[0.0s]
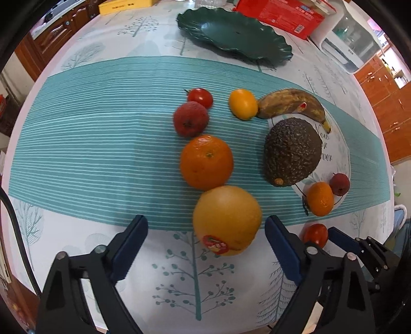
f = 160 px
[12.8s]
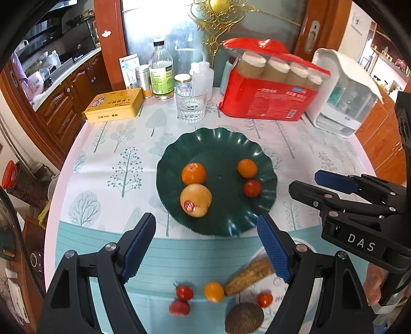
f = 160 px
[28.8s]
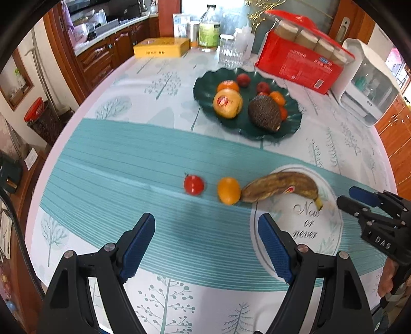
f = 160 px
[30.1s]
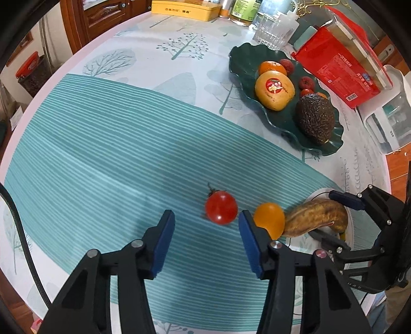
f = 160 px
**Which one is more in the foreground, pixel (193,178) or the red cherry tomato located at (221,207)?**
The red cherry tomato located at (221,207).

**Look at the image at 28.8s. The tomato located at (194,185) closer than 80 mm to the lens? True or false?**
False.

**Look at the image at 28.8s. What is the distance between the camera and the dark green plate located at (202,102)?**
276 mm.

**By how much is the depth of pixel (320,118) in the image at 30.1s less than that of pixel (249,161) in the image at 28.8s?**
102 mm.

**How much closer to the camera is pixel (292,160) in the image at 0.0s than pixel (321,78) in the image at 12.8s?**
180 mm.

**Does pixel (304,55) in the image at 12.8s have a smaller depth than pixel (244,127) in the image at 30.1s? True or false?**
False.

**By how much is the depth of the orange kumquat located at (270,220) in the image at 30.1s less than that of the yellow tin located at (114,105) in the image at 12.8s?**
250 mm.

